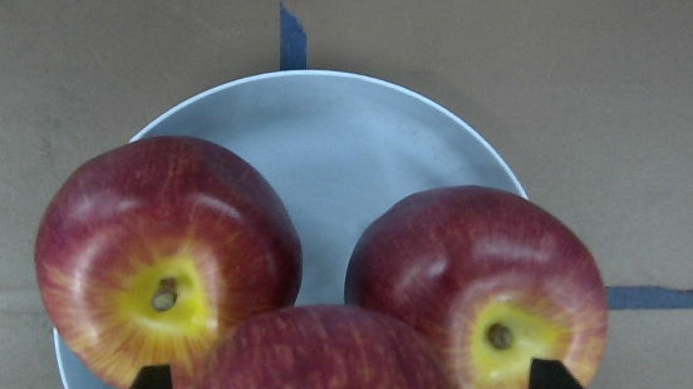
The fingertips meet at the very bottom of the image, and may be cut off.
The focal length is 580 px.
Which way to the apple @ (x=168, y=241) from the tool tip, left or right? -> left
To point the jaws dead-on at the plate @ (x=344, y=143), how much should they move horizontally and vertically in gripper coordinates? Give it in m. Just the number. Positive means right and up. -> (0.003, 0.060)
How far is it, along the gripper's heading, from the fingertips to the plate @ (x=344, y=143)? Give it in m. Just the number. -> 0.065
